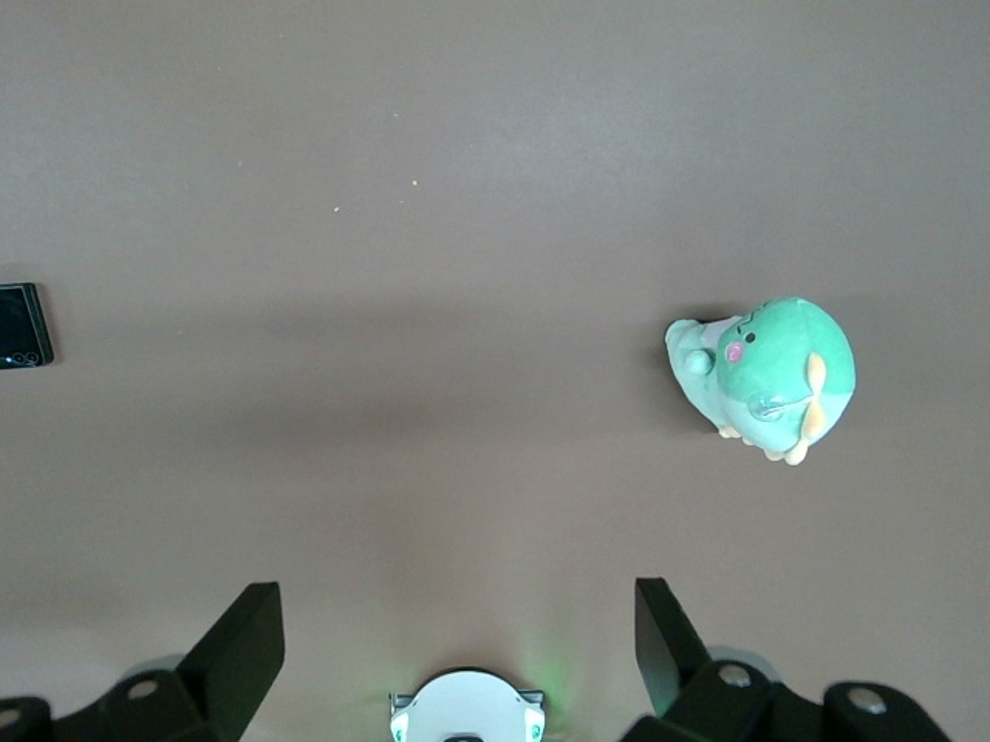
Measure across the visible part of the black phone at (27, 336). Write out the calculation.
Actual size ~ 8.4 cm
Endpoints: (27, 283), (27, 367)
Size in the image = 367 - 283 = 84 px
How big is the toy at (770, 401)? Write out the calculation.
Actual size ~ 12.2 cm
Endpoints: (751, 312), (783, 458)
Size in the image = sqrt((783 - 751)**2 + (458 - 312)**2) = 149 px
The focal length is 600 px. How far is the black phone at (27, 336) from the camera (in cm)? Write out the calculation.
Distance from the camera = focal length * actual size / size in the image = 600 * 8.4 / 84 = 60.0 cm
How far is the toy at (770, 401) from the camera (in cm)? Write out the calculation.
Distance from the camera = focal length * actual size / size in the image = 600 * 12.2 / 149 = 49.1 cm
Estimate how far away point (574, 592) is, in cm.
69.5
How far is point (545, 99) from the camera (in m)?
0.555
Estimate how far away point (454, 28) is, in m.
0.538
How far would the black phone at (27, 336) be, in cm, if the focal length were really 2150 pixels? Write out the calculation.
Distance from the camera = focal length * actual size / size in the image = 2150 * 8.4 / 84 = 215.0 cm
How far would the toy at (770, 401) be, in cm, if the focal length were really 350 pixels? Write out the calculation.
Distance from the camera = focal length * actual size / size in the image = 350 * 12.2 / 149 = 28.7 cm
